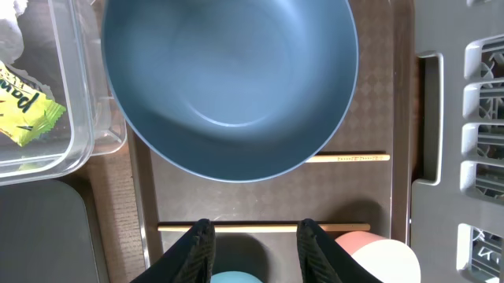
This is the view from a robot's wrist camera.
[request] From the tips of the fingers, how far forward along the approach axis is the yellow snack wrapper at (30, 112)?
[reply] 93 mm
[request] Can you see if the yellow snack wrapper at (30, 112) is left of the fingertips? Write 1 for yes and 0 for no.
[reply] 1
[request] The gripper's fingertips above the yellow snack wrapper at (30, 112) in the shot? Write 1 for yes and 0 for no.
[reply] 0
